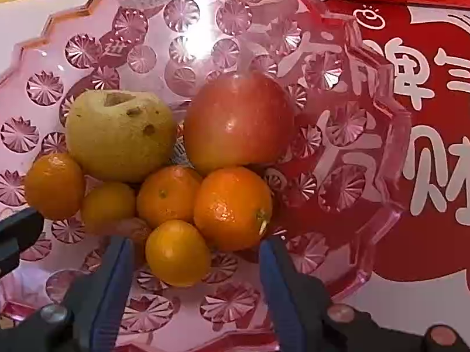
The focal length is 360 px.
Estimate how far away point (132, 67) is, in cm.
28.1
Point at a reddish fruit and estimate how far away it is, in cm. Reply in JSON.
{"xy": [241, 117], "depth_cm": 19.1}
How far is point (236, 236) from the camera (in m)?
0.175
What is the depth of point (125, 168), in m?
0.207
